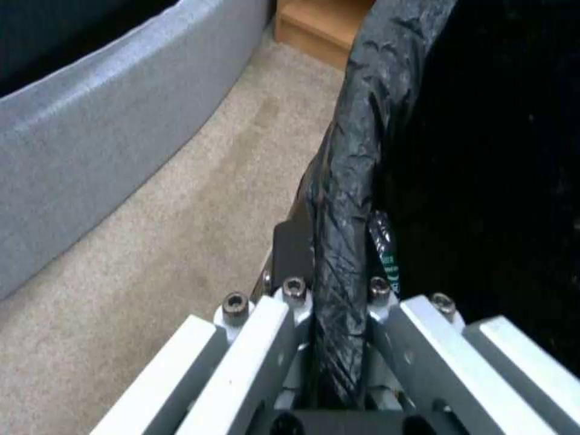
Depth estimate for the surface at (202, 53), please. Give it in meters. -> about 0.550 meters
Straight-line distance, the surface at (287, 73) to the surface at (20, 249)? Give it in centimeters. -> about 60.8 centimeters
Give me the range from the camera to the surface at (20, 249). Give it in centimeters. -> about 39.8 centimeters
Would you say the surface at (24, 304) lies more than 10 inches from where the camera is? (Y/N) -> Y
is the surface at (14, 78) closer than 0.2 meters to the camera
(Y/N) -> N
